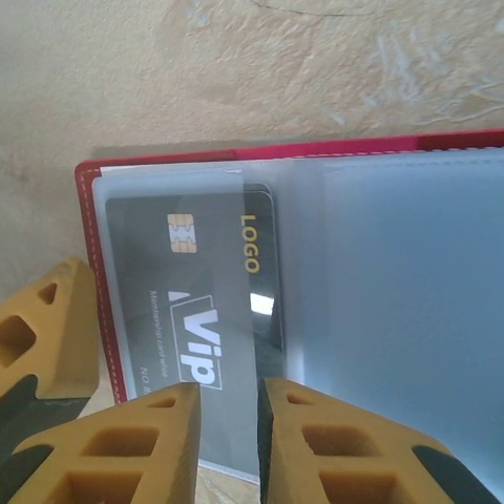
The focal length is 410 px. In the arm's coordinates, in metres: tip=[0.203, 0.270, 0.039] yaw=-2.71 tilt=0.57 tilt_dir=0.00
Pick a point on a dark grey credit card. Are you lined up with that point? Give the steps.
Dark grey credit card: at (194, 306)
Going straight down, the gripper lands at: (271, 360)
Gap right in the picture ≈ -0.024 m
Gap up in the picture ≈ 0.010 m
Picture right, in the arm's axes = (cos(yaw), sin(yaw)) = (cos(-2.71), sin(-2.71)) = (-0.908, -0.418)
Picture up, in the arm's axes = (-sin(yaw), cos(yaw)) = (0.418, -0.908)
Move = gap right × picture right + gap up × picture up = -0.024 × (-0.908, -0.418) + 0.010 × (0.418, -0.908) = (0.026, 0.001) m
New position = tip + move = (0.203, 0.270) + (0.026, 0.001) = (0.229, 0.271) m
Length of the move = √(0.026² + 0.001²) = 0.026 m
Lined up (within 0.02 m)? 0.026 ≥ 0.02, so no
